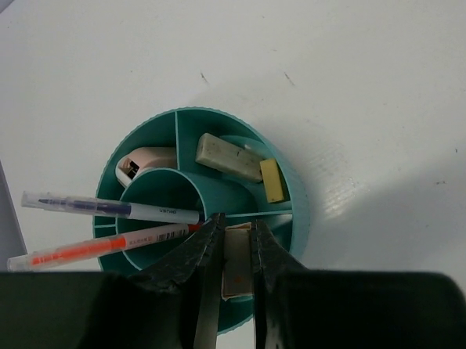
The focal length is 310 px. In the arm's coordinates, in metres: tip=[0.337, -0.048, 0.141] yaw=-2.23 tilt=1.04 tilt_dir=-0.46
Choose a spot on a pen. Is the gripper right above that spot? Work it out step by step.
Pen: at (48, 201)
Going straight down, the gripper lands at: (291, 227)
Gap right in the image ≈ -0.092 m
Gap up in the image ≈ 0.011 m
Image right, in the arm's axes = (cos(yaw), sin(yaw)) = (cos(-2.23), sin(-2.23)) = (-0.612, -0.790)
Image up, in the arm's axes = (-sin(yaw), cos(yaw)) = (0.790, -0.612)
Move = gap right · image right + gap up · image up = -0.092 · (-0.612, -0.790) + 0.011 · (0.790, -0.612) = (0.065, 0.066) m
New position = tip + move = (0.337, -0.048) + (0.065, 0.066) = (0.402, 0.018) m
Distance to move = √(0.065² + 0.066²) = 0.093 m
Lined up (within 0.02 m)? 0.093 ≥ 0.02, so no
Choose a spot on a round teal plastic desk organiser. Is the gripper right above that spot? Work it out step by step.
Round teal plastic desk organiser: at (197, 187)
Going straight down, the gripper lands at: (291, 227)
Gap right in the image ≈ -0.027 m
Gap up in the image ≈ 0.021 m
Image right, in the arm's axes = (cos(yaw), sin(yaw)) = (cos(-2.23), sin(-2.23)) = (-0.612, -0.790)
Image up, in the arm's axes = (-sin(yaw), cos(yaw)) = (0.790, -0.612)
Move = gap right · image right + gap up · image up = -0.027 · (-0.612, -0.790) + 0.021 · (0.790, -0.612) = (0.033, 0.008) m
New position = tip + move = (0.337, -0.048) + (0.033, 0.008) = (0.370, -0.040) m
Distance to move = √(0.033² + 0.008²) = 0.034 m
Lined up (within 0.02 m)? 0.034 ≥ 0.02, so no
